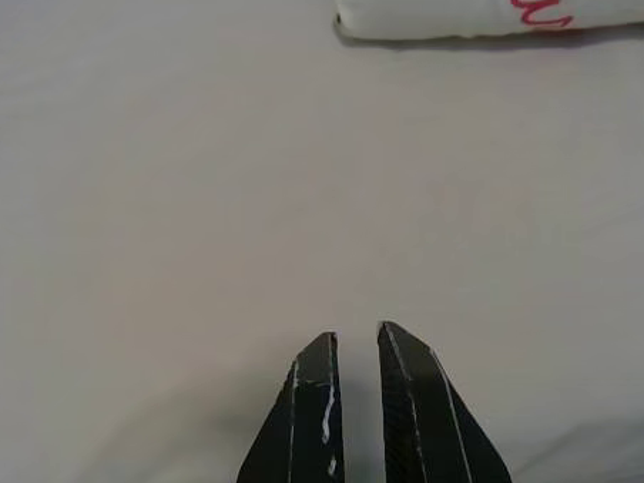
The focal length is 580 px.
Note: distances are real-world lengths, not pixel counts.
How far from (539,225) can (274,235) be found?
0.118m

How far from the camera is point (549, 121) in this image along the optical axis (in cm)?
28.2

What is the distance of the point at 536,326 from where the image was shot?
235mm

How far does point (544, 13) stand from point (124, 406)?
0.270 m

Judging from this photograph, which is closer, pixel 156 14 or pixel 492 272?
pixel 492 272

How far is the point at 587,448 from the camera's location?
0.755ft

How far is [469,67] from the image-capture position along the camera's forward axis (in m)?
0.303

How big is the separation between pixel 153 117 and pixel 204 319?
12.6 centimetres

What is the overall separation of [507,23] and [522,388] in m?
0.184

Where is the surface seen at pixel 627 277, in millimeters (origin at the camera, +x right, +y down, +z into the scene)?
(126, 15, 241)

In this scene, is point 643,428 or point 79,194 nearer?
point 643,428

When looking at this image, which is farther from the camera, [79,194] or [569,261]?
[79,194]

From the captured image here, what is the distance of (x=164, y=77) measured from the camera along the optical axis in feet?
1.078

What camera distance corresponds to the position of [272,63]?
32.2cm

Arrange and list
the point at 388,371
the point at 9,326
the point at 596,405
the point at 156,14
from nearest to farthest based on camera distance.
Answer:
1. the point at 388,371
2. the point at 596,405
3. the point at 9,326
4. the point at 156,14

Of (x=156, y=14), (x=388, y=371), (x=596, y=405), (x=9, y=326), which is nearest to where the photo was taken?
(x=388, y=371)

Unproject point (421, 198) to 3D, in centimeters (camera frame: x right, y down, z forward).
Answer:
(4.5, -1.9, 26.9)

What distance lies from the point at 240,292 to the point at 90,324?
0.226 ft

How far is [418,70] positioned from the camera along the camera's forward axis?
306 mm

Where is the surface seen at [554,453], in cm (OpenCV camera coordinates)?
(9.2, 8.4, 22.9)

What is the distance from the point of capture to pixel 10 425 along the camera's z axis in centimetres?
23.9

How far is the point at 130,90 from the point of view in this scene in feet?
1.072

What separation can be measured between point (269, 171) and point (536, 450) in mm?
171
